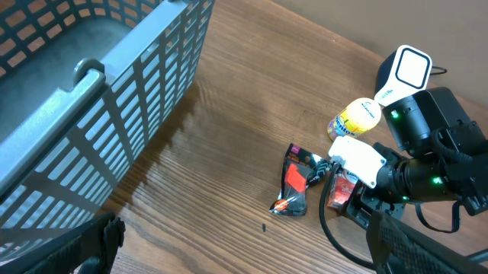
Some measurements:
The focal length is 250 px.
**Question:** What forward distance along the tool axis separates the fingertips from the can at pixel [360, 116]? Roughly is fine. Say it as you would aloud.
**Answer:** Thirty-three centimetres

**Question:** For the can at pixel [360, 116], what's the left/right correction for the gripper? Roughly is fine. Say it as you would aloud.
**Answer:** Right twenty centimetres

